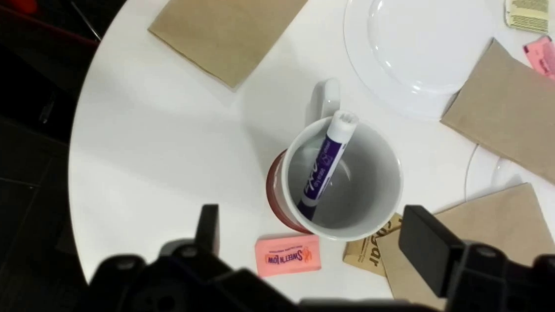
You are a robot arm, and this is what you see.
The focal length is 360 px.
The pink packet seen at (288,255) — real length, in centimeters? Format: JSON
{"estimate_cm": 6.2}
What's the pink packet seen at (288,255)'s width, in centimeters? Format: JSON
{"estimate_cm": 3.3}
Which is closer to the camera if you compare the pink packet seen at (288,255) and the slim white-and-purple plastic marker? Format: JSON
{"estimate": "slim white-and-purple plastic marker"}
